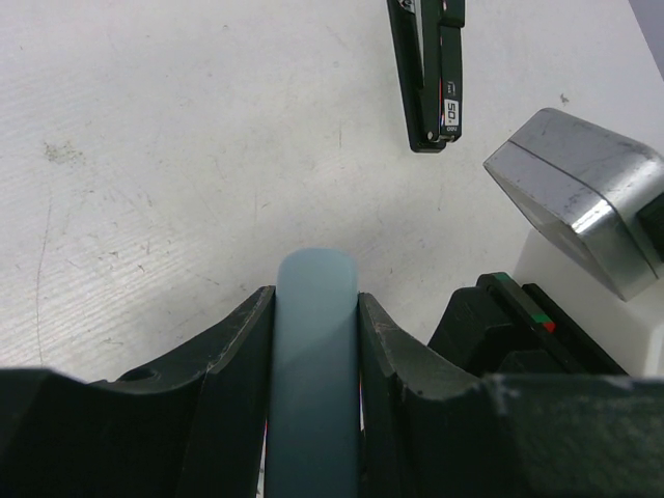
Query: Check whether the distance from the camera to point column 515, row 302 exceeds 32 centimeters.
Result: No
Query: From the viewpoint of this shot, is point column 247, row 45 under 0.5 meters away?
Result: Yes
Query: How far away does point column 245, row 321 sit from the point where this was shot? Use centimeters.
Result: 11.0 centimeters
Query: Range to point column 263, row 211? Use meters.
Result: 0.283 meters
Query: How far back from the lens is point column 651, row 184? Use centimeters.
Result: 8.4 centimeters
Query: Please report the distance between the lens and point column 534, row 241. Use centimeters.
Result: 14.2 centimeters
